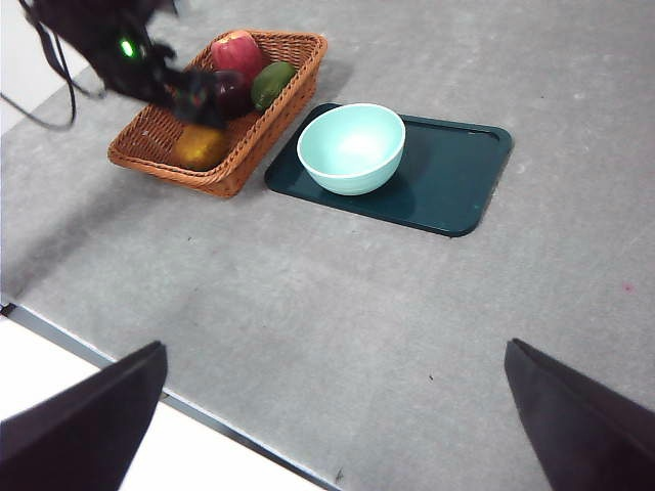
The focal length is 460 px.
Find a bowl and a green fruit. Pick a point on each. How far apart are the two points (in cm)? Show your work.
Bowl: pixel (351, 147), depth ≈ 55.3 cm
Green fruit: pixel (276, 76), depth ≈ 61.2 cm
Difference across the image ≈ 14.4 cm
Depth difference = 61.2 - 55.3 = 5.9 cm
Straight-line distance = √(difference across the image² + depth difference²) = √(14.4² + 5.9²) = 15.6 cm
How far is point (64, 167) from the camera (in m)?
0.69
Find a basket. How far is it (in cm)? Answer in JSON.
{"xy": [141, 147], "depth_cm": 61.7}
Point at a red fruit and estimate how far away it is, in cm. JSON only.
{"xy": [235, 51], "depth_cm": 64.8}
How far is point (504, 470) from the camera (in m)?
0.34
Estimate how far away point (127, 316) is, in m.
0.50
